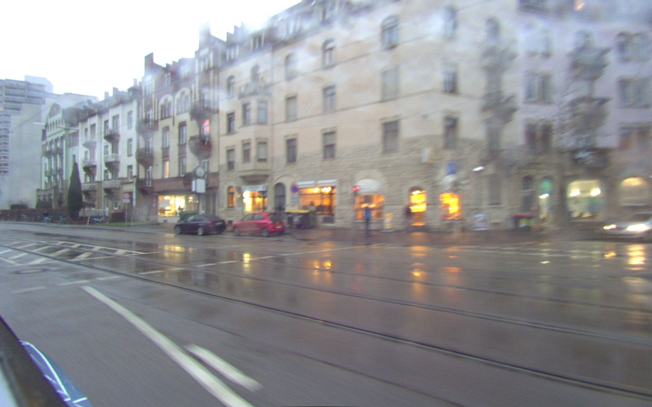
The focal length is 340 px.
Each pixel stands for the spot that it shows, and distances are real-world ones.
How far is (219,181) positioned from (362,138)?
634 inches

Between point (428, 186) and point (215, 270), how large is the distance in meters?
22.2

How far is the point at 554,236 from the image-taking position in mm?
18396

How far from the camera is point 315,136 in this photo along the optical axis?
26233 millimetres

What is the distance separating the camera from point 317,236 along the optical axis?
2000 cm

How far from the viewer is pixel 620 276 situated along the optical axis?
7237 millimetres

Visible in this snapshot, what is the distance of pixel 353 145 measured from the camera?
79.2 feet

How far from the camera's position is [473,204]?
22.0m

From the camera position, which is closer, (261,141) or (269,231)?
(269,231)

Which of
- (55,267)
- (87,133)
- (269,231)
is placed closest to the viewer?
(55,267)

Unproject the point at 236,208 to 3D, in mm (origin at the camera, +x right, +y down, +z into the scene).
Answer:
(-7890, 557, 31604)

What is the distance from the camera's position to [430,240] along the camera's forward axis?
17.0 m

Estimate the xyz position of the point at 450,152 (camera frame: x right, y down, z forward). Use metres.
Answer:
(8.11, -3.04, 21.30)

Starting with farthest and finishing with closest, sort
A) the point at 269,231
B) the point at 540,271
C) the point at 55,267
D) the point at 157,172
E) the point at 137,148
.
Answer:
the point at 137,148, the point at 157,172, the point at 269,231, the point at 55,267, the point at 540,271

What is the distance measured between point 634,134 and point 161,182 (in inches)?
1738

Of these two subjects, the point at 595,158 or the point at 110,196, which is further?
the point at 110,196

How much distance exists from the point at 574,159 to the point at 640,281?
834 inches

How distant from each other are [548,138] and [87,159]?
194ft

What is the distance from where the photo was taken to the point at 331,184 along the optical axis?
2518cm

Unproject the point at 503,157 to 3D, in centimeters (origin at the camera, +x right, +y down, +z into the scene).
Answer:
(1217, -290, 2265)

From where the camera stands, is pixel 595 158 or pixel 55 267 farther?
pixel 595 158

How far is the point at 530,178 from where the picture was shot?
78.3 ft

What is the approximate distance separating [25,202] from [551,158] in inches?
3836
